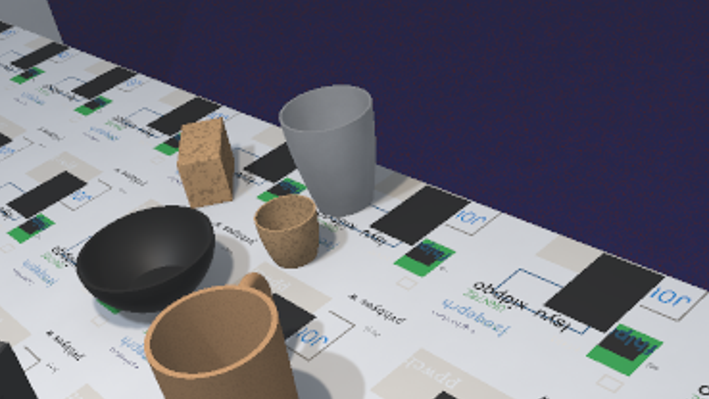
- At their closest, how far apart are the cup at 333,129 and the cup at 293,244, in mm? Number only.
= 21
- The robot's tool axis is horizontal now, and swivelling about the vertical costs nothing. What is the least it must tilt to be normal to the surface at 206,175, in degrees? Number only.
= 0
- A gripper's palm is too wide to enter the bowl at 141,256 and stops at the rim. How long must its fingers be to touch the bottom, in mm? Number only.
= 40
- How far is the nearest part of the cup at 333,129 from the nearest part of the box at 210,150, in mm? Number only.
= 67
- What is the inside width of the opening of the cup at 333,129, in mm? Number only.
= 69
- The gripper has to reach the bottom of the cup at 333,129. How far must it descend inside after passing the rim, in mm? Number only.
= 80
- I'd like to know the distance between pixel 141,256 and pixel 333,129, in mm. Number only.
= 185
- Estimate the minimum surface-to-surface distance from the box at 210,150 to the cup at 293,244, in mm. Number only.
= 85
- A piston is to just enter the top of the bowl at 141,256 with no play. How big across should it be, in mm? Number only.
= 100
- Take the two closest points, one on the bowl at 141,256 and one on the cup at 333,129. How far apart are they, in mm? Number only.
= 82
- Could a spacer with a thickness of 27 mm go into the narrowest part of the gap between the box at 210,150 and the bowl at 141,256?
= yep
